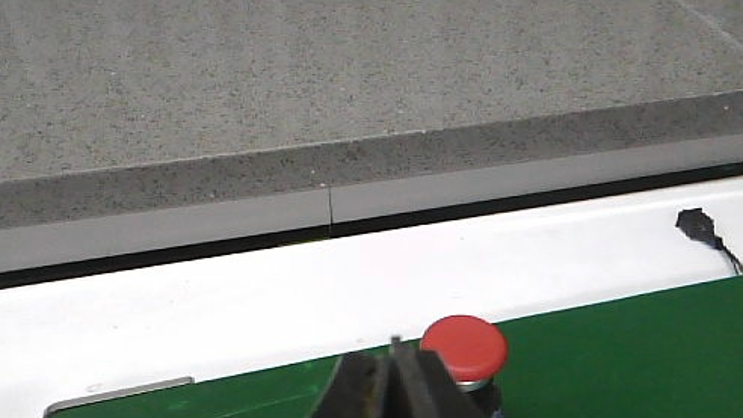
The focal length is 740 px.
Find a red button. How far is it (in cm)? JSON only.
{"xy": [462, 353], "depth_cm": 34.8}
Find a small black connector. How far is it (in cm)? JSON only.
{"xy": [696, 222], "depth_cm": 60.8}
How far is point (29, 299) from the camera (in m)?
0.57
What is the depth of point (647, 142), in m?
0.61
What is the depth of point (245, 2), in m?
0.77
